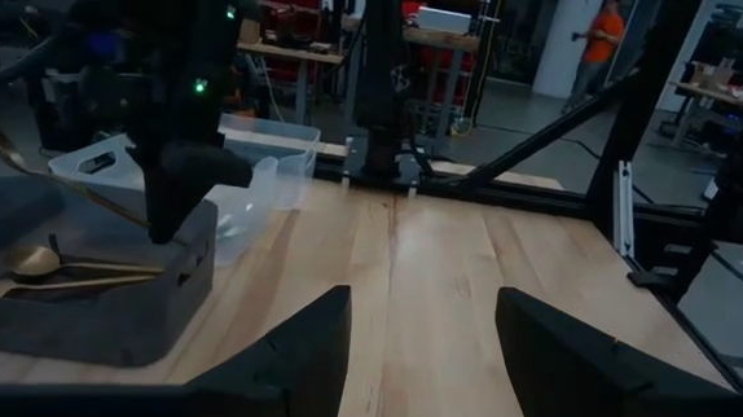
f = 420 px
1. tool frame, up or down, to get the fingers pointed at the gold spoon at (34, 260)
down
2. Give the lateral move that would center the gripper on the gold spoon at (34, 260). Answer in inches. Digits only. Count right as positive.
-13.2
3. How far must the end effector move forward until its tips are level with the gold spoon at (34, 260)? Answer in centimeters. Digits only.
24.7
